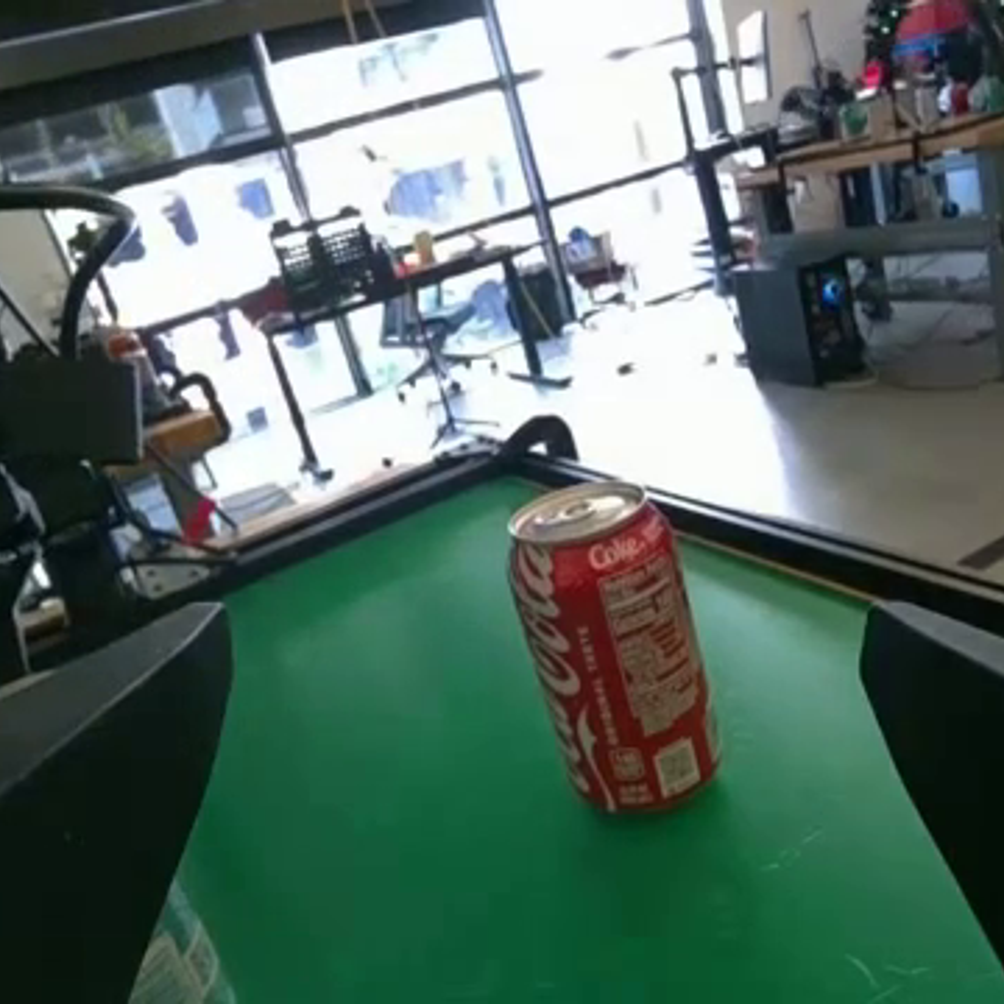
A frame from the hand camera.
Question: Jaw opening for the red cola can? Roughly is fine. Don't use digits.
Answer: Six centimetres.

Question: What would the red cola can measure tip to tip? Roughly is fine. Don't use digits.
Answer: Thirteen centimetres.

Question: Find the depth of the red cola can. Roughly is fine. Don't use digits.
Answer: Thirty-three centimetres.

